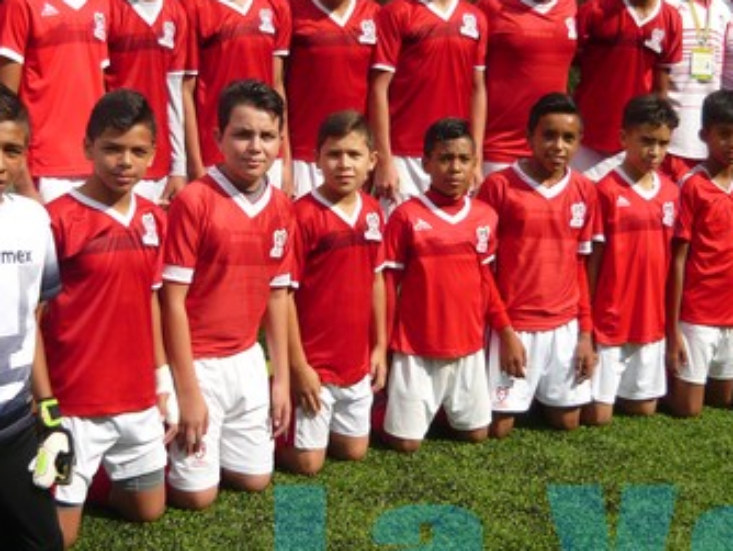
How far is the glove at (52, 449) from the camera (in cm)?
307.4
